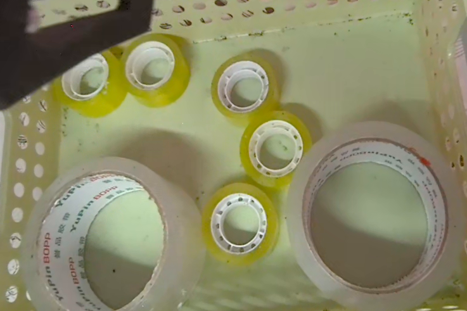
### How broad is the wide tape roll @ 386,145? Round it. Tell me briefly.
Best guess: 9 cm.

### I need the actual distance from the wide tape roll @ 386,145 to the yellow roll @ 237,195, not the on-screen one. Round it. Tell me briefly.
Best guess: 10 cm.

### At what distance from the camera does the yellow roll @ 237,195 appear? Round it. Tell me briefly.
Roughly 28 cm.

